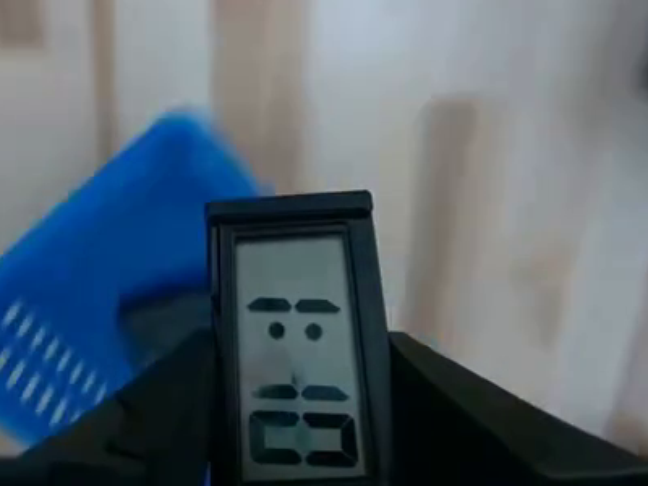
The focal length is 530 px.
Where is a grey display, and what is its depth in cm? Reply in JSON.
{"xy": [302, 430], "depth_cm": 9.0}
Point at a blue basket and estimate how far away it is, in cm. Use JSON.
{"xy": [25, 344], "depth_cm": 20.1}
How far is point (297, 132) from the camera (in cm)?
21.5
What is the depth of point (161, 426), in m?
0.07
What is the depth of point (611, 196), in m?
0.25
